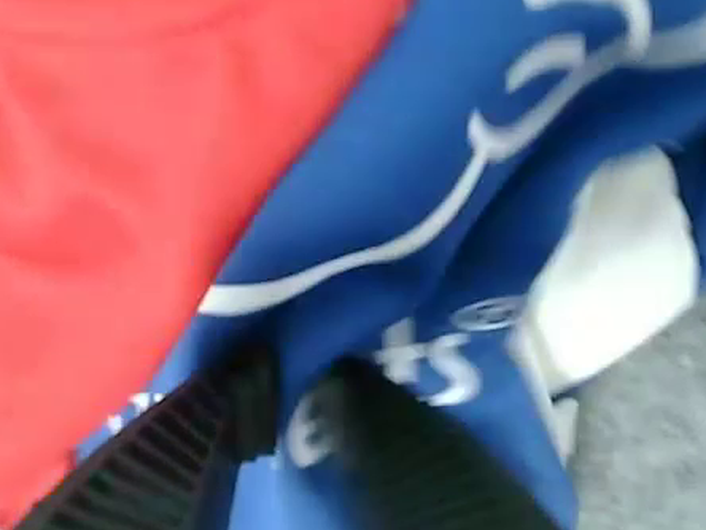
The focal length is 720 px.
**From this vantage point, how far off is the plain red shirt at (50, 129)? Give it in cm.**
~11.3cm

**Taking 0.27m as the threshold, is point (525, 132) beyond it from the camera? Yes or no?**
No

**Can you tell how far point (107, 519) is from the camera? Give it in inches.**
~3.5in

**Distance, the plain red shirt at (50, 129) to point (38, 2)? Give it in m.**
~0.020m

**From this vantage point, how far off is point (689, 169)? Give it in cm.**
~14.2cm

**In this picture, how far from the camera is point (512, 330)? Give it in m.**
~0.144m

